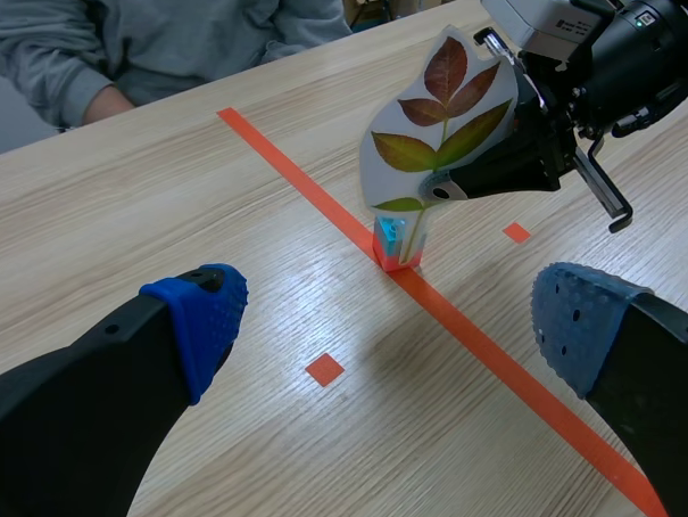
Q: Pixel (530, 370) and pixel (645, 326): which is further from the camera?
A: Pixel (530, 370).
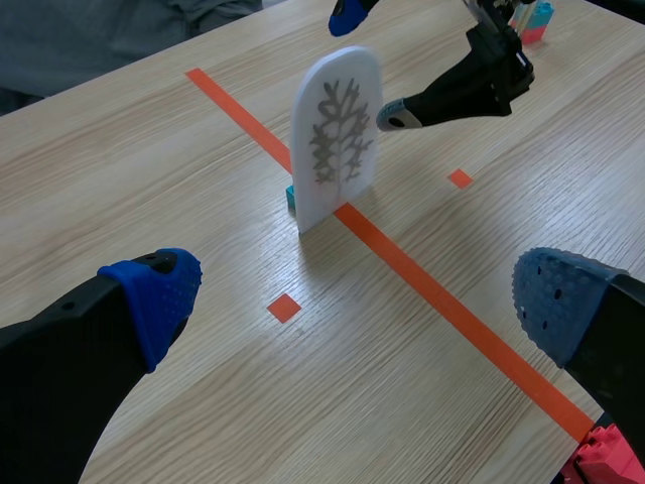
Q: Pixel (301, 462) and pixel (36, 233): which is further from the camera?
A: Pixel (36, 233).
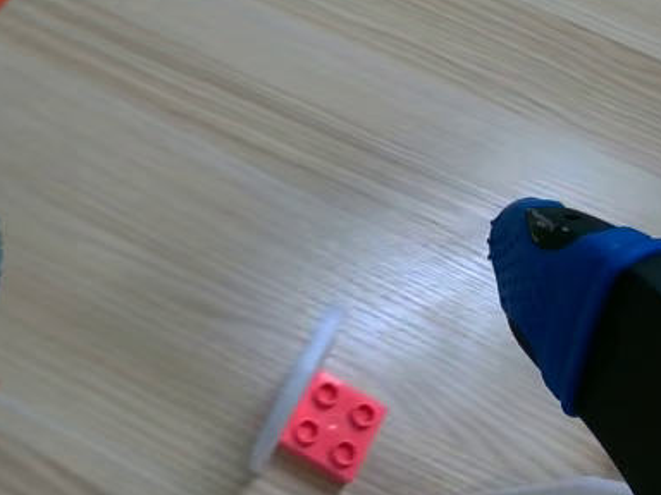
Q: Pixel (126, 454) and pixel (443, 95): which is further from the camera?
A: Pixel (443, 95).
